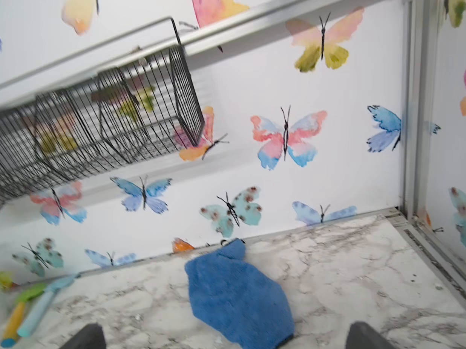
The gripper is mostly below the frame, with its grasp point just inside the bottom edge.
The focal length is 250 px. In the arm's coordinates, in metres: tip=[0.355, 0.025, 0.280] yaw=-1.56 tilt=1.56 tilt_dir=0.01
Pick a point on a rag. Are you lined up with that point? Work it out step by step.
Rag: pixel (239, 305)
Going straight down, the gripper lands: below the image
Gap right in the image ≈ -0.037 m
Gap up in the image ≈ 0.229 m
Image right, in the arm's axes = (cos(yaw), sin(yaw)) = (cos(-1.56), sin(-1.56)) = (0.011, -1.000)
Image up, in the arm's axes = (-sin(yaw), cos(yaw)) = (1.000, 0.011)
Move = gap right × image right + gap up × image up = -0.037 × (0.011, -1.000) + 0.229 × (1.000, 0.011) = (0.229, 0.040) m
Goal = tip + move = (0.355, 0.025) + (0.229, 0.040) = (0.584, 0.065) m
Distance to move = √(0.229² + 0.040²) = 0.232 m
Lined up (within 0.02 m)? 0.232 ≥ 0.02, so no
